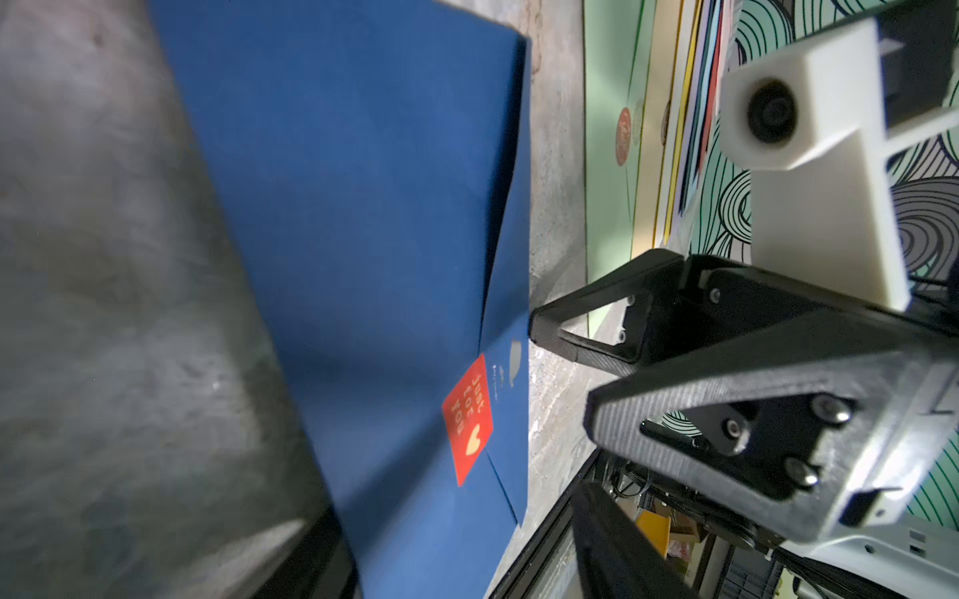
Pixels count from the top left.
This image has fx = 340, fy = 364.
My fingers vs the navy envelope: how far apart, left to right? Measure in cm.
left by 2.3
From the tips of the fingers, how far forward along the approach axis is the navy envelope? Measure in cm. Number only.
1.4
